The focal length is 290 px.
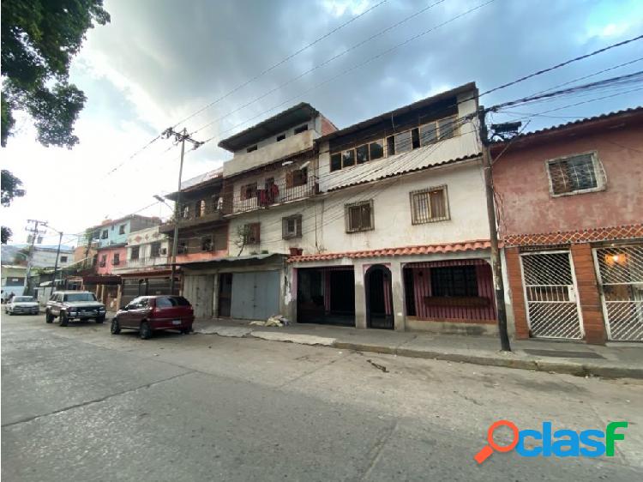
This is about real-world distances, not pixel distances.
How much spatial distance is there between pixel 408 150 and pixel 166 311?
513 inches

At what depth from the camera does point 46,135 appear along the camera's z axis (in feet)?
31.8

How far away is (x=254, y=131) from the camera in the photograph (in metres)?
19.9

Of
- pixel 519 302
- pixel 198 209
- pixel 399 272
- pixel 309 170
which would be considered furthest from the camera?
pixel 198 209

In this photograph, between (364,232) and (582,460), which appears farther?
(364,232)

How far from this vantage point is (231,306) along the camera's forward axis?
17.9m

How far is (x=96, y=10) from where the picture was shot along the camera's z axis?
7977 millimetres

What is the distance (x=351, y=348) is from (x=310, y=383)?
408 centimetres

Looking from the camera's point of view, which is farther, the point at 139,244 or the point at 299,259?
the point at 139,244

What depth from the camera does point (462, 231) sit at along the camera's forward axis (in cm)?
1178

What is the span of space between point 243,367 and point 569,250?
10.5 metres

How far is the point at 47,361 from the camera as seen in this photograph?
8.09m

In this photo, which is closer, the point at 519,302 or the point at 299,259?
the point at 519,302

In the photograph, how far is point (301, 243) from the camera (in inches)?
653

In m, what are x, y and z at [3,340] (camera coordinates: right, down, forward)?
(-13.01, 4.08, 11.86)

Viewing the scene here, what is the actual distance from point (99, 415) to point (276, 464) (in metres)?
3.14

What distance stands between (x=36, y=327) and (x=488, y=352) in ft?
74.5

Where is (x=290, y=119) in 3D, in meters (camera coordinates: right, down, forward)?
(-2.00, -7.77, 18.58)

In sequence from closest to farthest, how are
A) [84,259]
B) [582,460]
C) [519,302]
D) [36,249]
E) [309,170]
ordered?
1. [582,460]
2. [519,302]
3. [309,170]
4. [84,259]
5. [36,249]

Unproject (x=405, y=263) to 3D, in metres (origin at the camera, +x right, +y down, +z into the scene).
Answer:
(3.47, 0.94, 12.03)

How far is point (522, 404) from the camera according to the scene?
4680mm

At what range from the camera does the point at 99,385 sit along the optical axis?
5.80 metres

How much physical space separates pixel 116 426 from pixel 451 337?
9.90 metres
